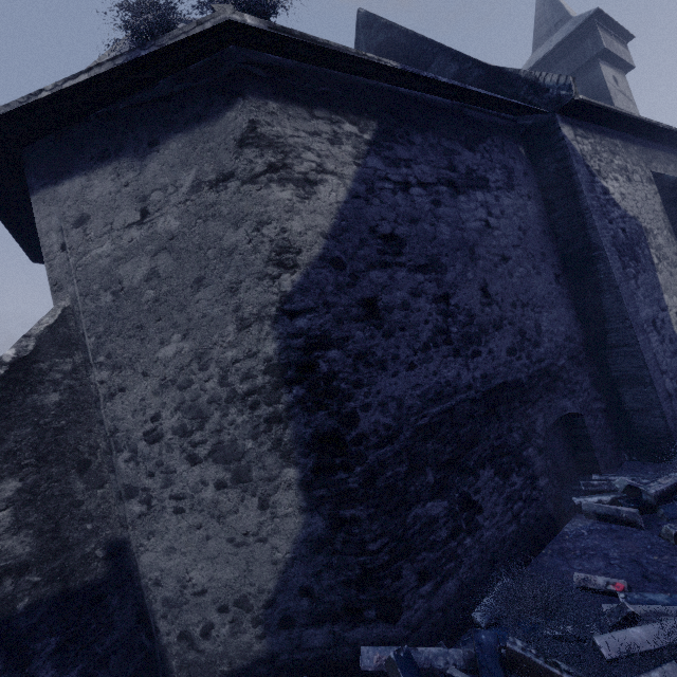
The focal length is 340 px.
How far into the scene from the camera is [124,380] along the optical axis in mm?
4195

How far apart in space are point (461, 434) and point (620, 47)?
2296 cm

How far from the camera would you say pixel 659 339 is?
664 centimetres

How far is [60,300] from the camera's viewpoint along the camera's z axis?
14.2 feet

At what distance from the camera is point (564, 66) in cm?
1644

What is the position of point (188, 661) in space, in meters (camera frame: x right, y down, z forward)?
(-1.73, 3.73, 3.91)

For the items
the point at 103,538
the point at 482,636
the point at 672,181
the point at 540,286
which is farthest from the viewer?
the point at 672,181

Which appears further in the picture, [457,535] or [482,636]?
[457,535]

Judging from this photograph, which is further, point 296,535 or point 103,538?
point 103,538

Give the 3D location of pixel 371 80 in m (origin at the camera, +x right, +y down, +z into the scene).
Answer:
(0.51, -3.91, 5.14)

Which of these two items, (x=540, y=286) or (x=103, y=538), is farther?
(x=540, y=286)

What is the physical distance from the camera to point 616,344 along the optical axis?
646 centimetres

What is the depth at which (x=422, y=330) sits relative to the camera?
4543 mm

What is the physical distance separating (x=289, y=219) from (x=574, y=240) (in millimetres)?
5947

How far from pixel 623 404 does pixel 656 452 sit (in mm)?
946

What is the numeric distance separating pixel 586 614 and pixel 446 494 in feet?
5.50

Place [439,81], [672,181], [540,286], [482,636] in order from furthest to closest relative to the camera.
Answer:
1. [672,181]
2. [540,286]
3. [439,81]
4. [482,636]

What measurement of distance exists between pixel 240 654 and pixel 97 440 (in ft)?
9.80

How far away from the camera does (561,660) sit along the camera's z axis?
2857 millimetres

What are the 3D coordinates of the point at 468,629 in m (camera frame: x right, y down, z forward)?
(1.50, 3.38, 3.92)

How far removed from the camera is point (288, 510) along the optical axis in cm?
374

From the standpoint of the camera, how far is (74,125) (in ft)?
14.6

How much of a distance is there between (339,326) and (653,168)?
1030 cm
